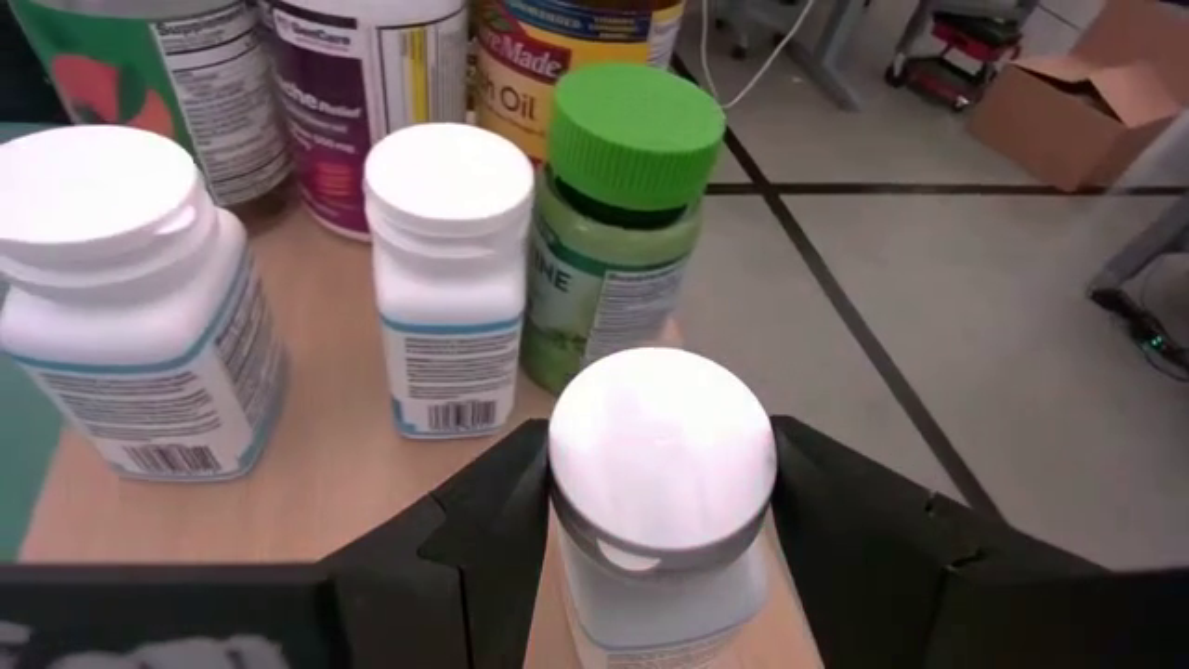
Query: If the left and right halves of the photo were swapped, would the part of the cardboard box at pixel [1074, 110] end up in the right half?
A: no B: yes
Result: A
Query: If the white cap at pixel [662, 443] rolls and bumps the small white-capped bottle at pixel [448, 173], does the small white-capped bottle at pixel [448, 173] get pushed left or right as the camera sees it?
A: left B: right
Result: A
Query: If this photo were mirrored left to right, would the part of the cardboard box at pixel [1074, 110] end up on the right half?
A: yes B: no
Result: B
Query: Suppose the small white-capped bottle at pixel [448, 173] is to be moved into the white cap at pixel [662, 443]'s column of the photo. Is the needed shift toward the right?
A: no B: yes
Result: B
